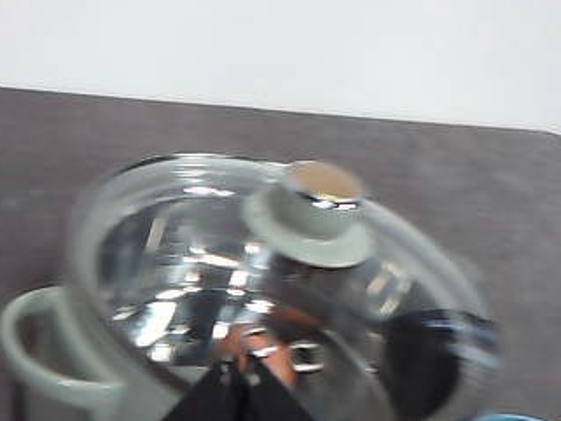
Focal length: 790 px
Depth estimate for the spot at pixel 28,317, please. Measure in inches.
14.5

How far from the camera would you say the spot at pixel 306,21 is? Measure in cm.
94.9

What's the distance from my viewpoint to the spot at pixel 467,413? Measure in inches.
15.7

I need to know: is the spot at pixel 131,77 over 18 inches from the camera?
yep

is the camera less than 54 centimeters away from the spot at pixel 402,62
nope

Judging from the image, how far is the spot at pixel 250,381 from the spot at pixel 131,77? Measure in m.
0.819

